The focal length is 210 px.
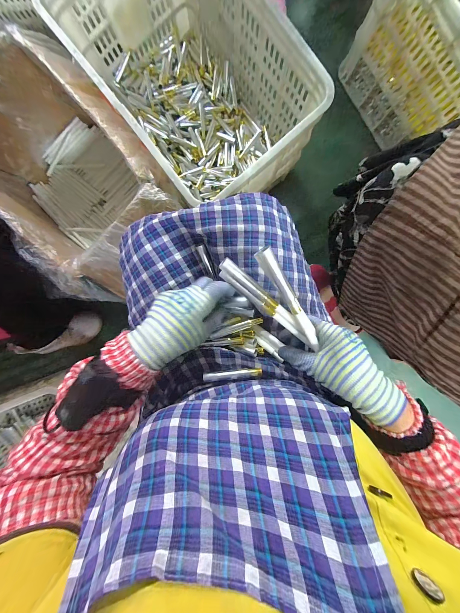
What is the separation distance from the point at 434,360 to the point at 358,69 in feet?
2.60

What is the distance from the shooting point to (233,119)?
631 millimetres

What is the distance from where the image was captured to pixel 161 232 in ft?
1.04

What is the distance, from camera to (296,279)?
13.09 inches

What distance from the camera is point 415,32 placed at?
1.514 ft

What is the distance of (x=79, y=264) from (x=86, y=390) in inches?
13.42

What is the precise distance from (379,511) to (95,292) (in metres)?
0.56

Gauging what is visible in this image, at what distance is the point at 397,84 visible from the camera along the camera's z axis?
0.55 metres

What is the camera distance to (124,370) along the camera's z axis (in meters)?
0.25

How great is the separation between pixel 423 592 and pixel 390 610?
0.03 meters

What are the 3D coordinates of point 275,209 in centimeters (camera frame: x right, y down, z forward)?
(6.9, -14.7, 32.4)

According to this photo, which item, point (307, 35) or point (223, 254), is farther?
point (307, 35)

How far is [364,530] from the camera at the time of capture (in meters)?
0.14

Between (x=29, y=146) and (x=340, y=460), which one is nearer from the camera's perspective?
(x=340, y=460)

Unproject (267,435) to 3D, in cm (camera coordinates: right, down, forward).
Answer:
(3.4, 11.6, 19.2)

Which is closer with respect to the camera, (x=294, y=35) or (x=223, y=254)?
(x=223, y=254)

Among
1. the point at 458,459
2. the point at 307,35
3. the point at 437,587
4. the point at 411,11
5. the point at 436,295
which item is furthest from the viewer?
the point at 307,35

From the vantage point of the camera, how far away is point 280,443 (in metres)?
0.19

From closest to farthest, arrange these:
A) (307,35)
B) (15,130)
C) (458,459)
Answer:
(458,459), (15,130), (307,35)

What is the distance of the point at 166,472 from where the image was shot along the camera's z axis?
0.18 meters

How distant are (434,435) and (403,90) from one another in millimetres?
785

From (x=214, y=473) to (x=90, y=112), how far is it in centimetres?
61.0

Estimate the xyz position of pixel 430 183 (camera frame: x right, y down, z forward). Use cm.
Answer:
(31.3, -19.3, 33.5)
